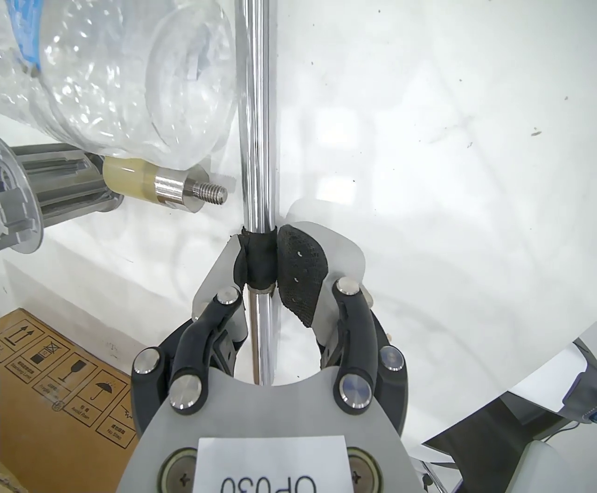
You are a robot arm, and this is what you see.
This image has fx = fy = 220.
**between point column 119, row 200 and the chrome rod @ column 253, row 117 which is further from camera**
point column 119, row 200

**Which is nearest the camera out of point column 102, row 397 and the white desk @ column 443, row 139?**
white desk @ column 443, row 139

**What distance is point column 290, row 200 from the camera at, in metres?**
0.11

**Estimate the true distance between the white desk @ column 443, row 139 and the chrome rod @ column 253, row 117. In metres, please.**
0.08

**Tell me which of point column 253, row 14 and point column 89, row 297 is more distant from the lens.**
point column 89, row 297

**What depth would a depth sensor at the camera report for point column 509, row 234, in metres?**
0.09

